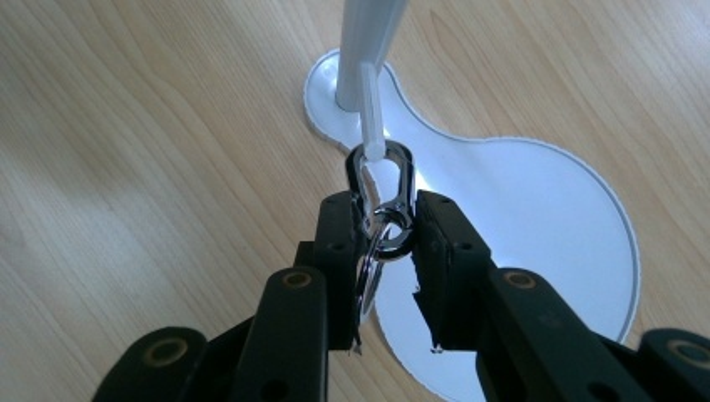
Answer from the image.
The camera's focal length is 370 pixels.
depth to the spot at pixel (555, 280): 22.4 cm.
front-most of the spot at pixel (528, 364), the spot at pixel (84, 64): The spot at pixel (528, 364).
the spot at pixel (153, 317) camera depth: 22.1 cm.
